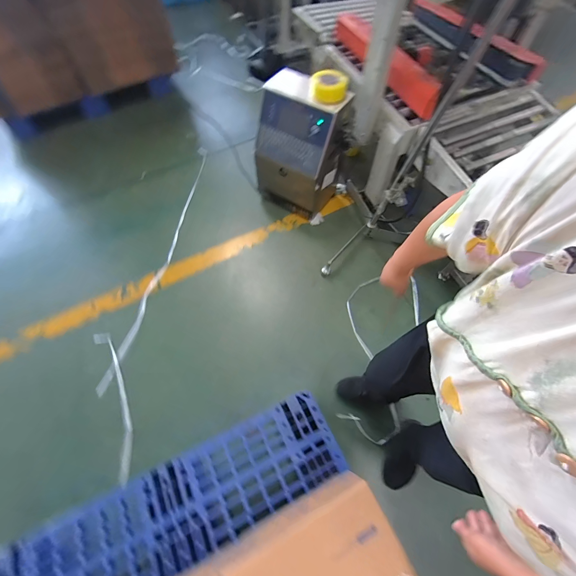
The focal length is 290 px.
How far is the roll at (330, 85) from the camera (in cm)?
117.3
